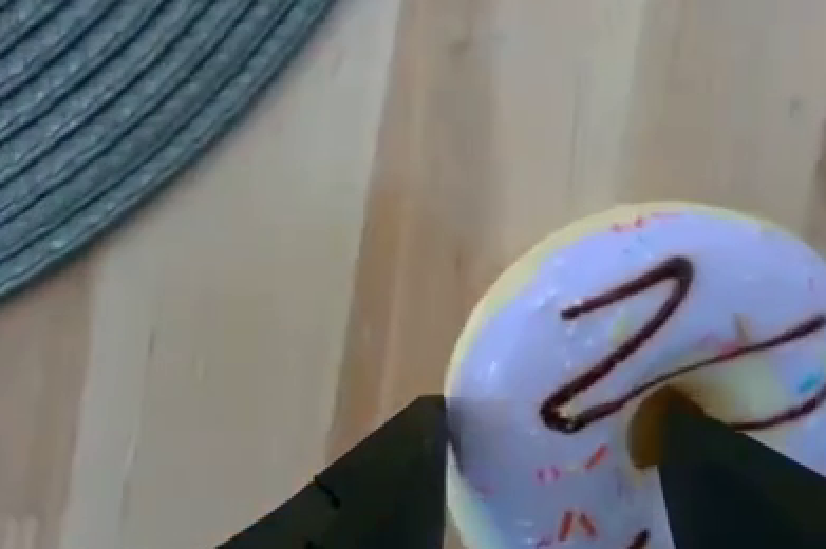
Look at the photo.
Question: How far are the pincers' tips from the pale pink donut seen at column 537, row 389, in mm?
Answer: 9 mm.

